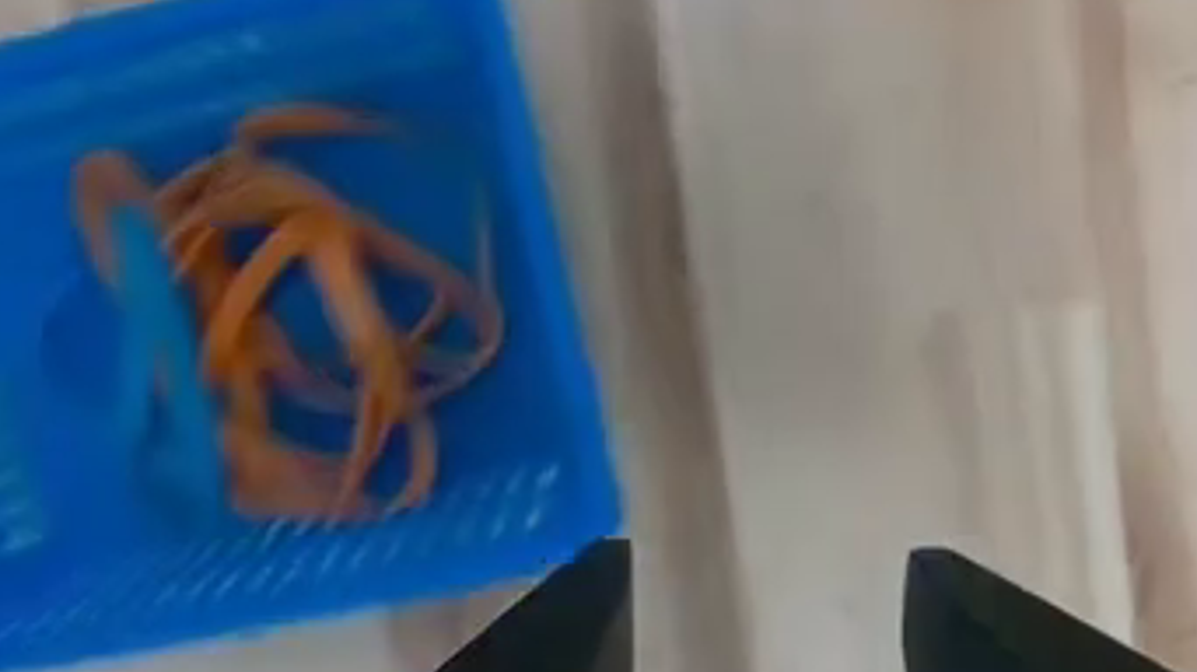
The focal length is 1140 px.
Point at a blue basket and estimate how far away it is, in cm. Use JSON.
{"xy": [15, 568], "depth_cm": 24.7}
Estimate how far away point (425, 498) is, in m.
0.249
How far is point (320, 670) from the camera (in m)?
0.273
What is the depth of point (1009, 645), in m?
0.083
